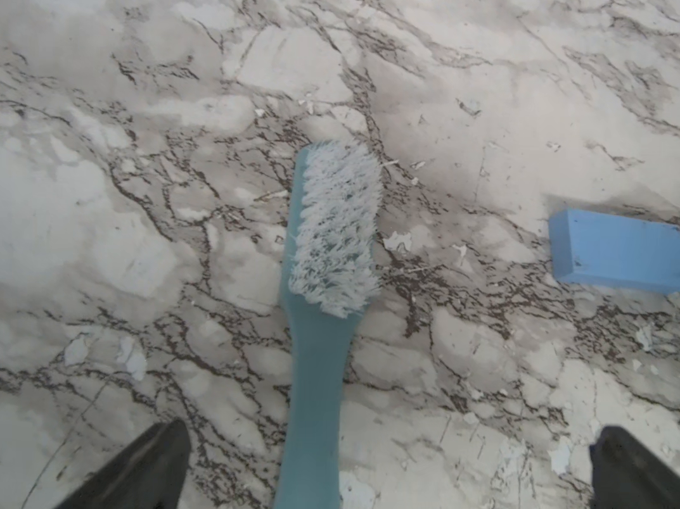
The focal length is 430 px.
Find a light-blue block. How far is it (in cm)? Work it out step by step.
Position in the image: (607, 249)
Edges: (615, 286), (623, 217)
Apparent size = √((623 - 615)² + (286 - 217)²) = 69 px
Physical size ≈ 3.1 cm
Depth = focal length × physical size / apparent size = 430 × 3.1 / 69 = 19.3 cm
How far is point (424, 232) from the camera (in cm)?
19.1
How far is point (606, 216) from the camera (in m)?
0.197
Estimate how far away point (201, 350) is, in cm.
15.5
